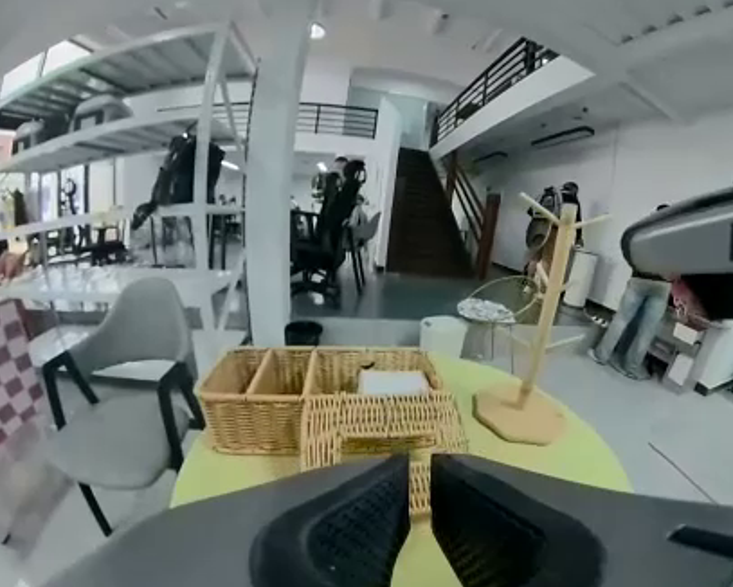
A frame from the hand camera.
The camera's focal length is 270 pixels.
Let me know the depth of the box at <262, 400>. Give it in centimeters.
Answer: 28.7cm
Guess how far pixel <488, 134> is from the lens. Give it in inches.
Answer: 149.2in
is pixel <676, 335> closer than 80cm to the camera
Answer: no
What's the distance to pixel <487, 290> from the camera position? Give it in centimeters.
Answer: 303.0cm
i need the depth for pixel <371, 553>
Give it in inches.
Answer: 2.5in
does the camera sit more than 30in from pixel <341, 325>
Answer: yes
